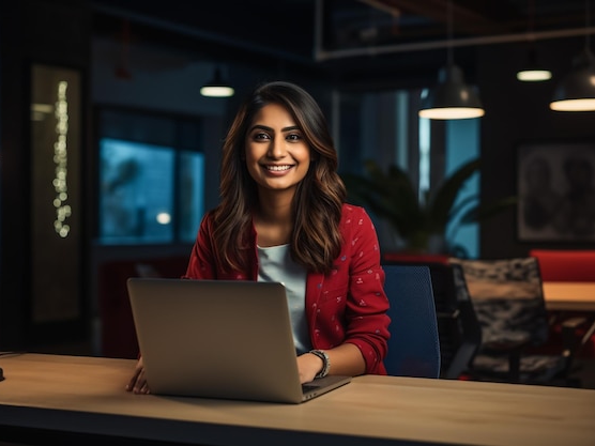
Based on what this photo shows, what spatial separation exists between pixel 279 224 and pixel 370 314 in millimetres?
331

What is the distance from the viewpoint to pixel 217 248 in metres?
2.46

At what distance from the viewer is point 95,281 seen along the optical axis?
11651 millimetres

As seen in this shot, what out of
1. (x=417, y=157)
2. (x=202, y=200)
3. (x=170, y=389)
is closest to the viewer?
(x=170, y=389)

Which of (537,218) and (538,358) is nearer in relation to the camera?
(538,358)

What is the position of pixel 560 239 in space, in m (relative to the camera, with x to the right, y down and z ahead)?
(2.52, 0.15, 9.36)

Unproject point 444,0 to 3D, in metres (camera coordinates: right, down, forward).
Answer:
(1.24, -1.88, 8.24)

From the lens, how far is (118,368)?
2226 millimetres

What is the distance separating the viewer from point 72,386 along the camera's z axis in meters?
1.96

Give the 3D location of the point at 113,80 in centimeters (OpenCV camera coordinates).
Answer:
(-234, -182, 1246)

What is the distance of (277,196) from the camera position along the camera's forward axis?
2.44 meters

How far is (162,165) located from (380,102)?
11.3 feet

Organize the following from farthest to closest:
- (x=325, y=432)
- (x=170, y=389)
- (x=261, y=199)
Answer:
(x=261, y=199), (x=170, y=389), (x=325, y=432)

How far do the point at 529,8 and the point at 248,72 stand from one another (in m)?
5.59

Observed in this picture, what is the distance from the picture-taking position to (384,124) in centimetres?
1223

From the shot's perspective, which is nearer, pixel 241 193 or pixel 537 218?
pixel 241 193

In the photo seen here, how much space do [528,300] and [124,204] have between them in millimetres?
9010

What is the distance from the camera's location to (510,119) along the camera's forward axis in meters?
9.61

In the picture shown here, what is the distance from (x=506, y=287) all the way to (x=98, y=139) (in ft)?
28.0

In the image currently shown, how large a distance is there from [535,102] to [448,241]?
204 cm

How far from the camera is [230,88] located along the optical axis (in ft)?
28.3

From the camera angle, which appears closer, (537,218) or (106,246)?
(537,218)

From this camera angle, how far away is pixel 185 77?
1365 centimetres
